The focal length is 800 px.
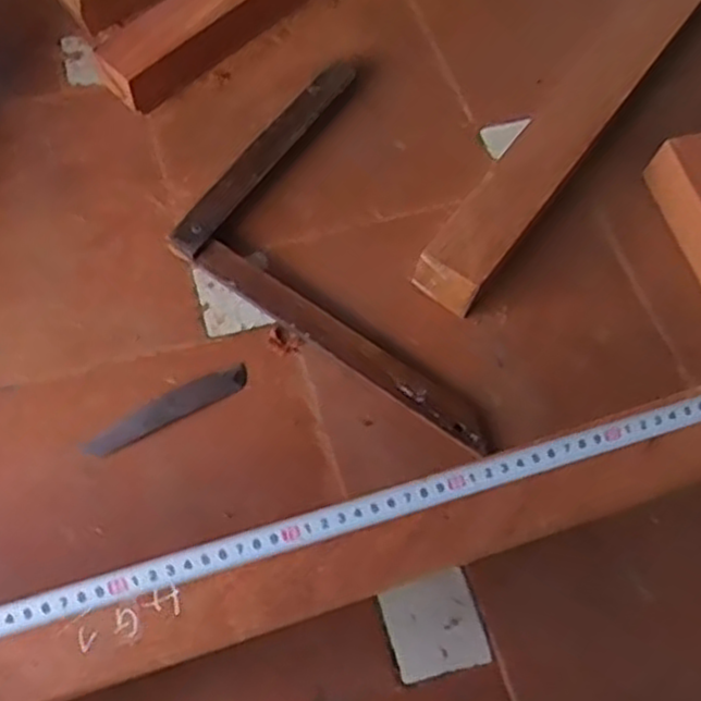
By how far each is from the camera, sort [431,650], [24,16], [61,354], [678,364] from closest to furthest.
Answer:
[431,650] → [61,354] → [678,364] → [24,16]

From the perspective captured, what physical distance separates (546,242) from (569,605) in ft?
1.049

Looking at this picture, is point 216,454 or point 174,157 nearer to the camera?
point 216,454

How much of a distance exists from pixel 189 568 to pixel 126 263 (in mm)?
337

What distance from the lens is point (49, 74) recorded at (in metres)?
0.772

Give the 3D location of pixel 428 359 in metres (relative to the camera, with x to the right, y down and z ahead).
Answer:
(0.063, 0.007, 0.680)

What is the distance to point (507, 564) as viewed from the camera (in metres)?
0.610

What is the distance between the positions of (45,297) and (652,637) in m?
0.544

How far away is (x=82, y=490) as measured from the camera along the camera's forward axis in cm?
60.6

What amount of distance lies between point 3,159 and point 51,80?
0.353 ft

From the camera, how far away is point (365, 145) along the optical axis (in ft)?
2.550

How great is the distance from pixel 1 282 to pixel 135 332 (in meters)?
0.130

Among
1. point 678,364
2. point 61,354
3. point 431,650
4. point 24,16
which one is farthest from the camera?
point 24,16

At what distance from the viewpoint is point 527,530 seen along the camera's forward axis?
0.538m

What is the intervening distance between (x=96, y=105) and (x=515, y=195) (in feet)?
1.336

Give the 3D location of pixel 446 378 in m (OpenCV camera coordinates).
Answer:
(0.078, 0.022, 0.675)

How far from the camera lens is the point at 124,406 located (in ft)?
2.102

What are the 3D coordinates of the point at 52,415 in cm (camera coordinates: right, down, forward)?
(-24.2, 5.3, 63.0)

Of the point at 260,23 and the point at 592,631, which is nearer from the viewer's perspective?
the point at 592,631

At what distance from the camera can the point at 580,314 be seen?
728mm

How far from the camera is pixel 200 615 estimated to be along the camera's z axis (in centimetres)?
48.4

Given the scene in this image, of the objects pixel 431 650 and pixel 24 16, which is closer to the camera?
pixel 431 650

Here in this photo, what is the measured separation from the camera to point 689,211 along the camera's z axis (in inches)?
28.88
